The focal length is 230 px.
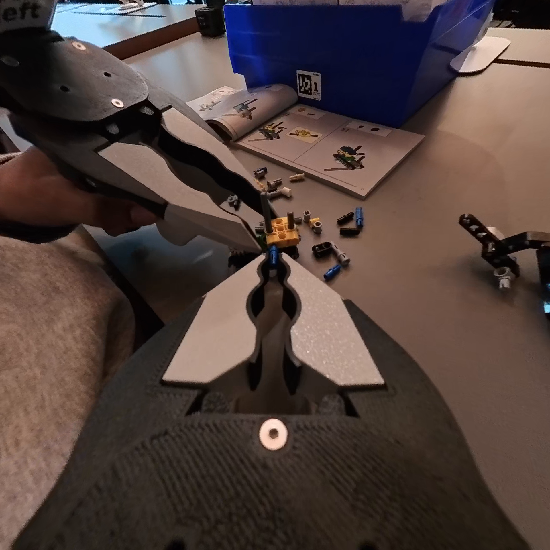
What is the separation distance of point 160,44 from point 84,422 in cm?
97.0

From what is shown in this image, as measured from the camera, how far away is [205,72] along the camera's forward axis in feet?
1.589

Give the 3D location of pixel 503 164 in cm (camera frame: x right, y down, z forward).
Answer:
(22.3, -10.8, 22.6)

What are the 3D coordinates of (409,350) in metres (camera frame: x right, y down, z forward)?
(0.084, 0.047, 0.144)

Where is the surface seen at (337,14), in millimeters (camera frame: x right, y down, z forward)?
(64, -267, 236)

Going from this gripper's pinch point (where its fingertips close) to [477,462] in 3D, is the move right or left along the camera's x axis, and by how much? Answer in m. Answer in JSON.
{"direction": "right", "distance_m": 0.098}

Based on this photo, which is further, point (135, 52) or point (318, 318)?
point (135, 52)

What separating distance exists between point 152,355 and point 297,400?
95 mm

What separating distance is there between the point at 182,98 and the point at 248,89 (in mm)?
134

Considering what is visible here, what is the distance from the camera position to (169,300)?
0.184 m

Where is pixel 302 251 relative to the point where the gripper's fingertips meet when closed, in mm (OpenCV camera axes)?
(24, -6, 44)

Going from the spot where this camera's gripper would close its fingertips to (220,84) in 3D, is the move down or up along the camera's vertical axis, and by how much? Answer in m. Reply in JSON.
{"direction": "up", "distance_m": 0.346}

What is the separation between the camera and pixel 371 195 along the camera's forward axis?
22.5 cm

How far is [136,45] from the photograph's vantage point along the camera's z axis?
640 millimetres

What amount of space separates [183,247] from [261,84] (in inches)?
12.75

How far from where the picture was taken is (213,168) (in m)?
0.164

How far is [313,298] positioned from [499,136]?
32.1cm

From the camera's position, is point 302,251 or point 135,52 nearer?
point 302,251

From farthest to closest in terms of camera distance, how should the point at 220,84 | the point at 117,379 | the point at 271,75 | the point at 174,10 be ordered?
the point at 174,10
the point at 220,84
the point at 271,75
the point at 117,379

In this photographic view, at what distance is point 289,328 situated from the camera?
0.160m

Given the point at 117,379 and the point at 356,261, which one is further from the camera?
the point at 356,261

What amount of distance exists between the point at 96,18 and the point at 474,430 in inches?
62.87

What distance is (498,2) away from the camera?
4.522ft

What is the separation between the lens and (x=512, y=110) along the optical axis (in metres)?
0.276

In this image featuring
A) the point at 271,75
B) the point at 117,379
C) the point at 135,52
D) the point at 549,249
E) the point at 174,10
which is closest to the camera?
the point at 117,379

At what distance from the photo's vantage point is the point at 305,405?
0.437ft

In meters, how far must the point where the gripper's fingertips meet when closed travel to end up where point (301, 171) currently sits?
0.145
